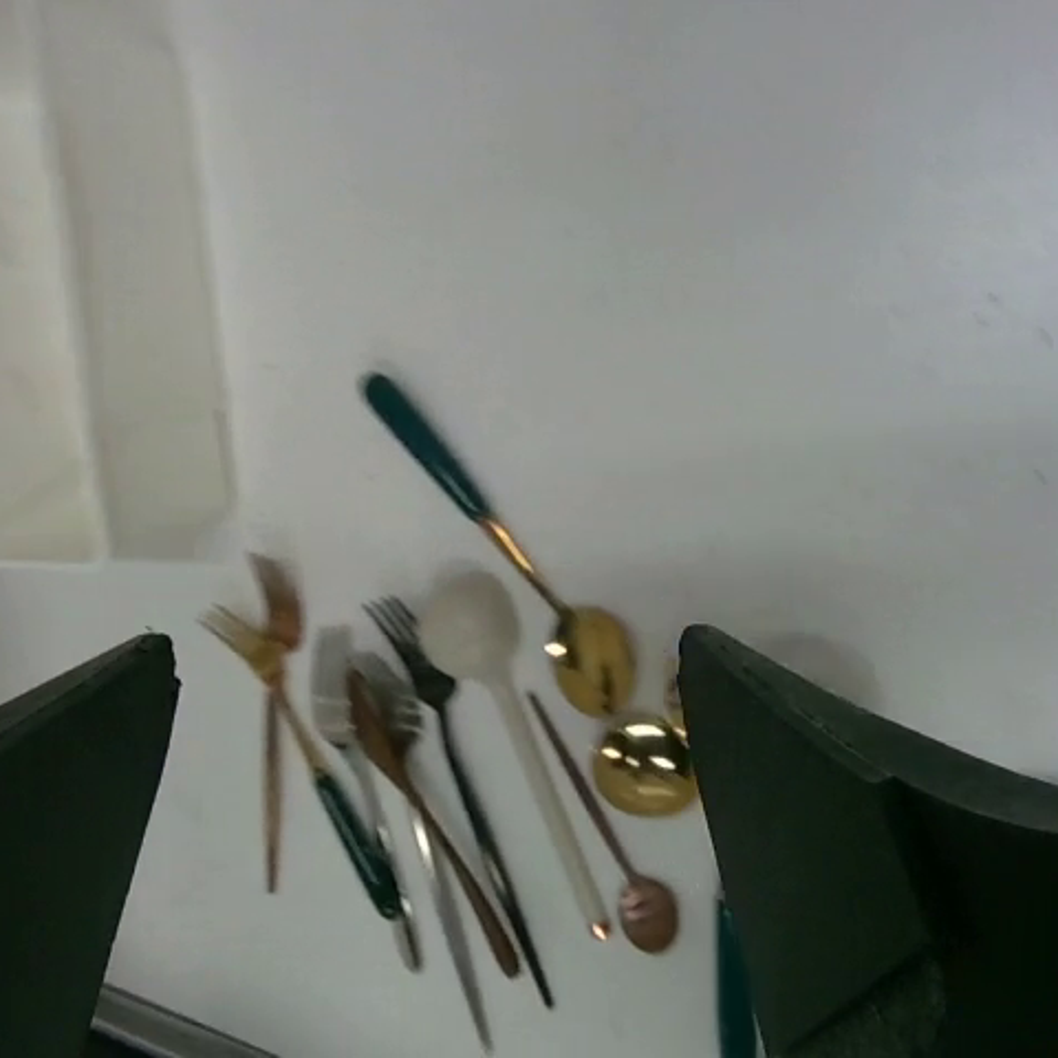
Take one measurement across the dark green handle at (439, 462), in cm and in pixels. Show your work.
True span: about 8.4 cm
Edge pixels: (367, 377), (485, 516)
Span in pixels = sqrt((485 - 367)^2 + (516 - 377)^2) = 182 px
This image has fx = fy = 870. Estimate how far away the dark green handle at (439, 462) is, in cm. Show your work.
Distance = focal length * true span / span in pixels = 870 * 8.4 / 182 = 40.2 cm
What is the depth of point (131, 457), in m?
0.406
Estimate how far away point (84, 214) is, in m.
0.382
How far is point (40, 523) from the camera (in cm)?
50.5
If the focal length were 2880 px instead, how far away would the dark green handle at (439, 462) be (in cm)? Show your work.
Distance = focal length * true span / span in pixels = 2880 * 8.4 / 182 = 132.9 cm
